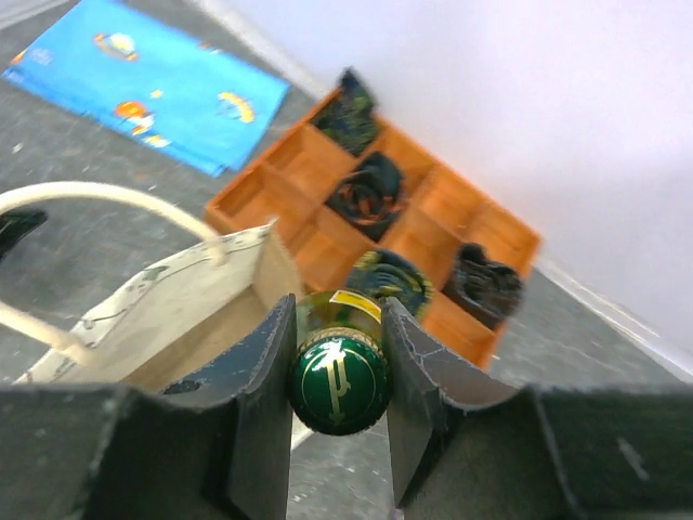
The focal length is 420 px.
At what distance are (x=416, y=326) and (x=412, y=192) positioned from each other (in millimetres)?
482

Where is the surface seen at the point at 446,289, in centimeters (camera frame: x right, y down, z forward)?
(11.3, 3.2, 47.8)

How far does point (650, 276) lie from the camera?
53.7 cm

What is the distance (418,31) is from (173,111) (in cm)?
30.8

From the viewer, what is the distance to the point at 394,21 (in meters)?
0.483

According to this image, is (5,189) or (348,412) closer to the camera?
(348,412)

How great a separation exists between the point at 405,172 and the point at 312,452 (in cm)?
37.6

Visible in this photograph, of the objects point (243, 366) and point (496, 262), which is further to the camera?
point (496, 262)

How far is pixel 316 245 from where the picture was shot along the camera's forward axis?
1.669 feet

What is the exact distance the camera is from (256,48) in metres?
0.606

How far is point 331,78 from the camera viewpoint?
0.587 meters

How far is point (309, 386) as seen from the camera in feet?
0.351

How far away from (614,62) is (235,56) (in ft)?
1.520

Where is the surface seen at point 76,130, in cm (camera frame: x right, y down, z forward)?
(-31.2, -15.1, 48.3)

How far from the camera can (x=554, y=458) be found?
0.122ft

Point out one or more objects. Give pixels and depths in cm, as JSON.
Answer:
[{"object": "green bottle", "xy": [338, 381], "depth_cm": 10.7}]

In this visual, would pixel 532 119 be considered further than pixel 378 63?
No

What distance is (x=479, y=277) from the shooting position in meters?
0.515
